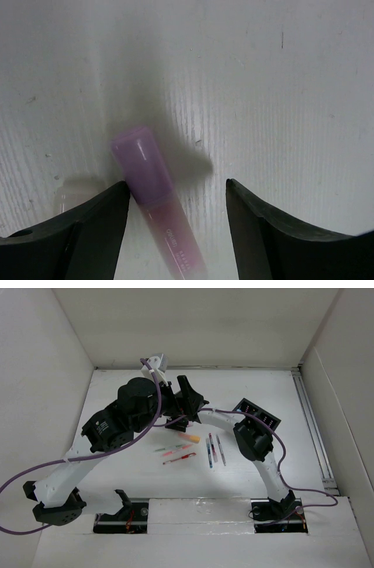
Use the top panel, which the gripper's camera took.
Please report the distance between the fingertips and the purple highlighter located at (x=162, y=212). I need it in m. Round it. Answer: roughly 0.02 m
